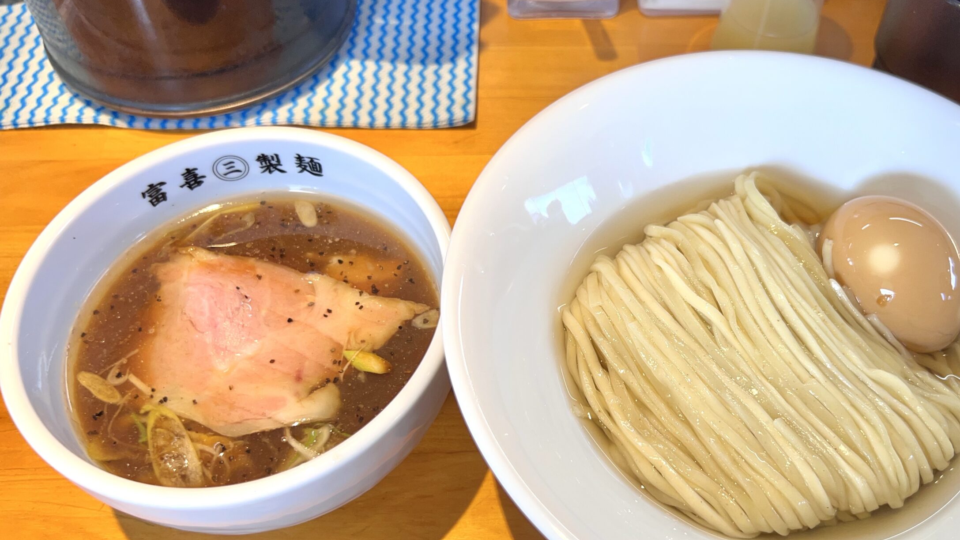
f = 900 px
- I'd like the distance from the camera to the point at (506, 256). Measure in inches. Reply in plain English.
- In camera coordinates, the point at (506, 256) has a depth of 10.4 in.
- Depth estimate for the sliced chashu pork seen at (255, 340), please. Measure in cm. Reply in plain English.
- In this image, the depth of the sliced chashu pork seen at (255, 340) is roughly 28.0 cm.
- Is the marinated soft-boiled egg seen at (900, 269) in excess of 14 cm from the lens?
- yes
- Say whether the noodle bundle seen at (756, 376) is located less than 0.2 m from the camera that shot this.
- no
